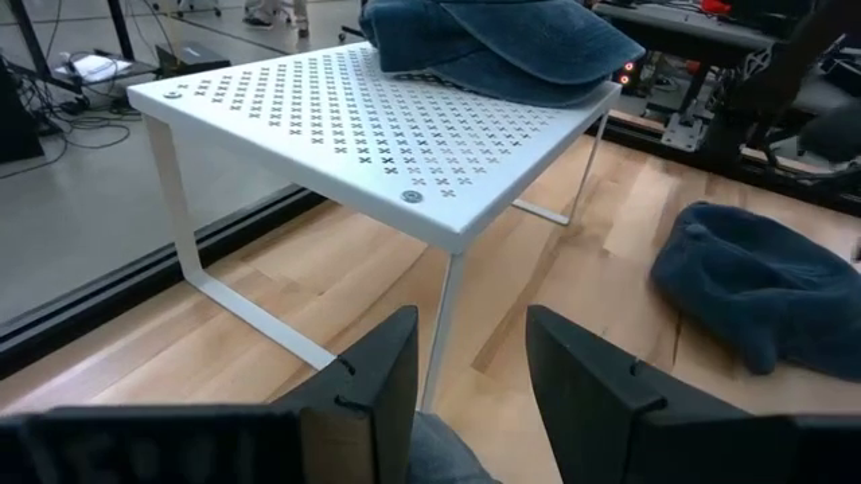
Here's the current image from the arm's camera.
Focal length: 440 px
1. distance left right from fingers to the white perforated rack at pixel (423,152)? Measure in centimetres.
The lateral shift required before the jaws line up with the white perforated rack at pixel (423,152) is 1.6 centimetres to the left.
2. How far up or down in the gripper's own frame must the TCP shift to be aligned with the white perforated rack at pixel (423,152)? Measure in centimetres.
The gripper's vertical error to the white perforated rack at pixel (423,152), expressed in its own frame, is 2.4 centimetres up.
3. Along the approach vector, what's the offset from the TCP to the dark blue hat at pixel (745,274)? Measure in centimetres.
Measured along the approach axis, the fingertips are short of the dark blue hat at pixel (745,274) by 23.1 centimetres.
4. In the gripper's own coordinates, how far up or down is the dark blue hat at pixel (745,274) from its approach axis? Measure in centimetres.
The up/down offset of the dark blue hat at pixel (745,274) from the tool axis, in the gripper frame, is 8.8 centimetres down.
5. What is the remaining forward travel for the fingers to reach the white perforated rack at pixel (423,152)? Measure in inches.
The white perforated rack at pixel (423,152) lies ahead of the gripper tips, along the gripper axis, by 5.3 inches.
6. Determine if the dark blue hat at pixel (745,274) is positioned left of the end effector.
No.
